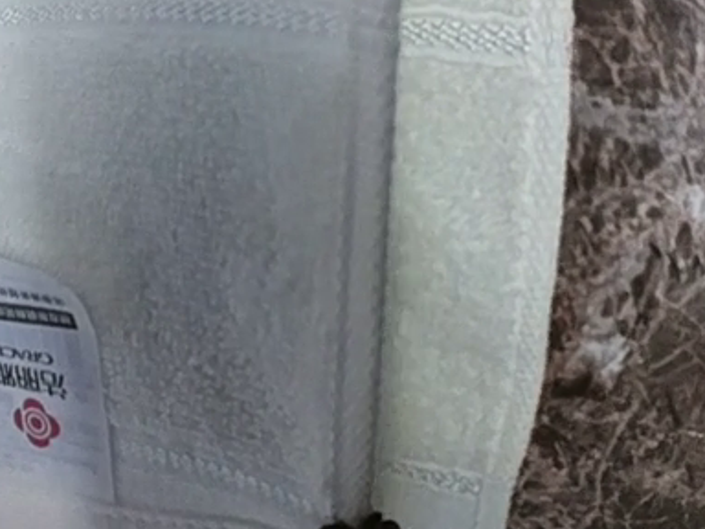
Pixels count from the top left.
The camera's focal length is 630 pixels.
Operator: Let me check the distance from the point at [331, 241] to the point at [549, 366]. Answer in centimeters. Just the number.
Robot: 3.7
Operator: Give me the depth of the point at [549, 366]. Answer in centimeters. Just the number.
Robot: 9.0
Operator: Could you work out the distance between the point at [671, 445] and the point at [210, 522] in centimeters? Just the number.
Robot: 8.6
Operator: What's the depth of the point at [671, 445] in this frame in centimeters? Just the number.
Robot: 9.0
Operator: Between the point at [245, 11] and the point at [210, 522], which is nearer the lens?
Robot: point at [245, 11]
